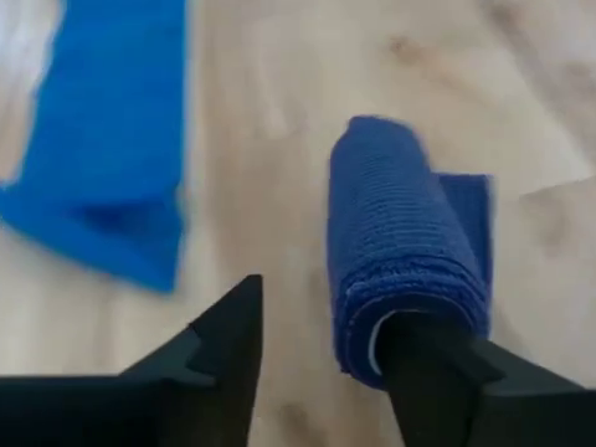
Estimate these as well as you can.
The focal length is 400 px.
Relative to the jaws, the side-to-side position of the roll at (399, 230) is 1.6 cm to the right.
